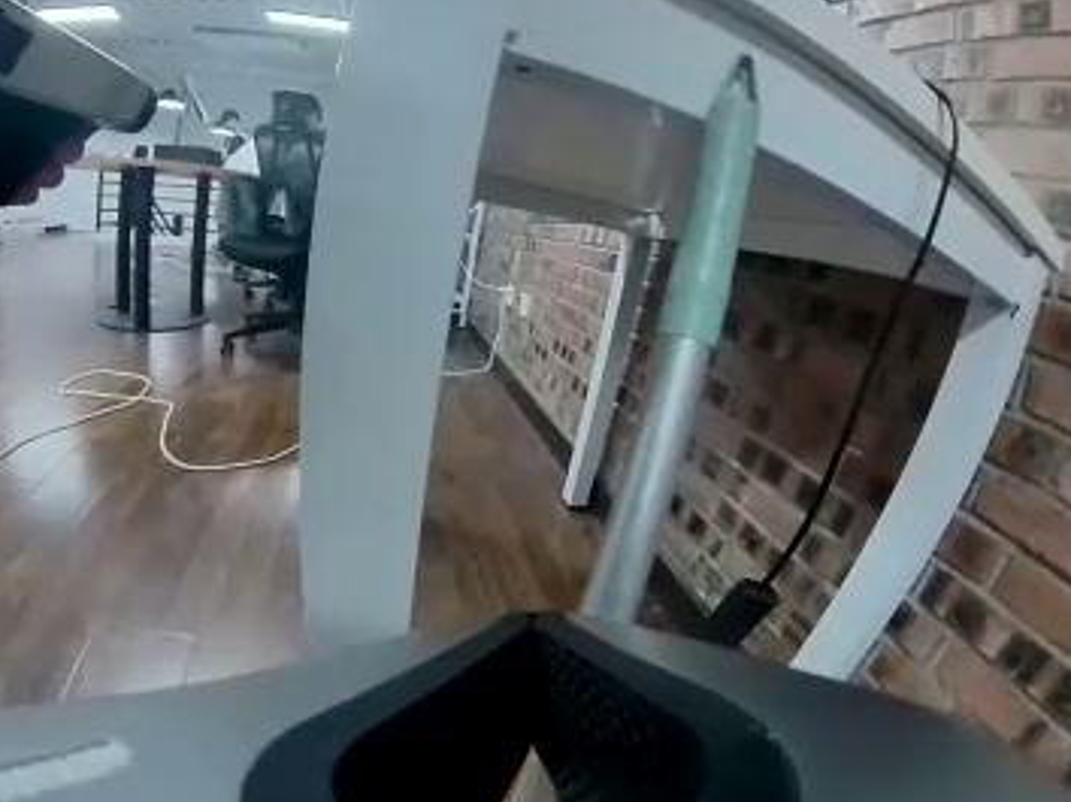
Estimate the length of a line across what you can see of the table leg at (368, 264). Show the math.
Real size ≈ 4.8 cm
Opposite edges: (313, 255), (456, 280)
Apparent size = √((456 - 313)² + (280 - 255)²) = 145 px
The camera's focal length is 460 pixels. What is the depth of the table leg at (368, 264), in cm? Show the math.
Distance = focal length · real size / apparent size = 460 · 4.8 / 145 = 15.2 cm
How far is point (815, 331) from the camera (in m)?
0.60
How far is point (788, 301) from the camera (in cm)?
64.5
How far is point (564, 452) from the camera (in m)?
1.36
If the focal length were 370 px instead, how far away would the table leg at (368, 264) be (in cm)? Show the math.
Distance = focal length · real size / apparent size = 370 · 4.8 / 145 = 12.2 cm
